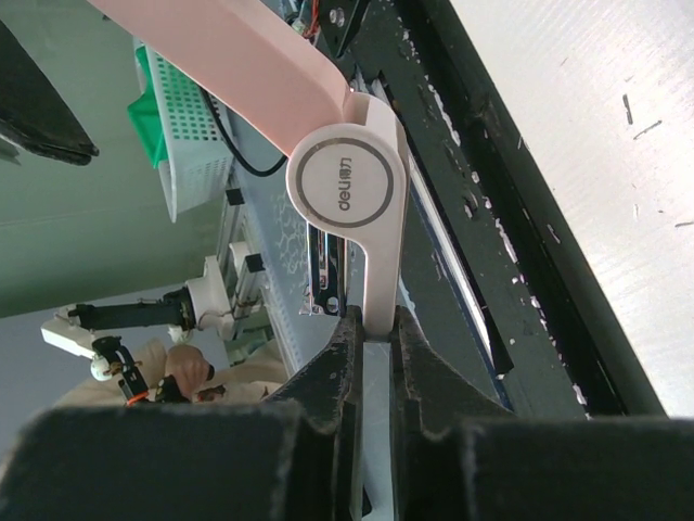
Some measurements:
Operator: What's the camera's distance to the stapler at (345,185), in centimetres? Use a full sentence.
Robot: The range from the camera to the stapler at (345,185) is 10.1 centimetres.
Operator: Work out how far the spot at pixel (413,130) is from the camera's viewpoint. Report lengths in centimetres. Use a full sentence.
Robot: Along the camera's viewing axis, the spot at pixel (413,130) is 32.0 centimetres out.
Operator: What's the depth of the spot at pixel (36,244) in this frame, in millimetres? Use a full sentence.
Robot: The range from the camera to the spot at pixel (36,244) is 1343 millimetres.
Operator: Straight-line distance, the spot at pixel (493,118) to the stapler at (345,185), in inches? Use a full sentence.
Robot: The stapler at (345,185) lies at a distance from the spot at pixel (493,118) of about 7.5 inches.
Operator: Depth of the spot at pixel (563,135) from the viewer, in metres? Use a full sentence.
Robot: The camera sees the spot at pixel (563,135) at a depth of 0.214 metres.
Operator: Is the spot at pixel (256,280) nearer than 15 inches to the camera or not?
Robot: No.
